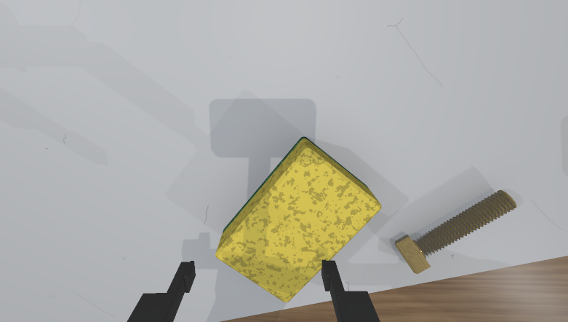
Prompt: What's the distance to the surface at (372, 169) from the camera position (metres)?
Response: 0.223 metres.

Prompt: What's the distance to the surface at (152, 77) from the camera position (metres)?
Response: 0.200 metres.

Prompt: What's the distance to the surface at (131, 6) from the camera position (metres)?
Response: 0.187 metres.

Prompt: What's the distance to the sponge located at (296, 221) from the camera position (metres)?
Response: 0.196 metres.

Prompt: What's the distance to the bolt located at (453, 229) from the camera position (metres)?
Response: 0.220 metres.

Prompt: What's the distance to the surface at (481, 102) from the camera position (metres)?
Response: 0.210 metres.

